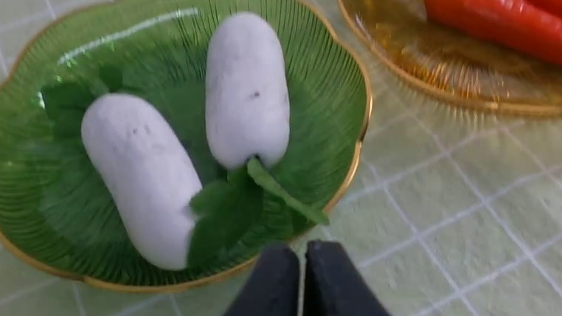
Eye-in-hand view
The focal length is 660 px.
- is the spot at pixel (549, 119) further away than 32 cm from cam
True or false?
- true
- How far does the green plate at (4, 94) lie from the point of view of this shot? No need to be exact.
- 44 cm
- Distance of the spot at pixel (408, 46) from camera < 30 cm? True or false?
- false
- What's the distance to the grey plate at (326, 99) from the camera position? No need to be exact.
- not found
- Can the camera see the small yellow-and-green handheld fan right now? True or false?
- false
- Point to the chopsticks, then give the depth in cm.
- can't see any chopsticks
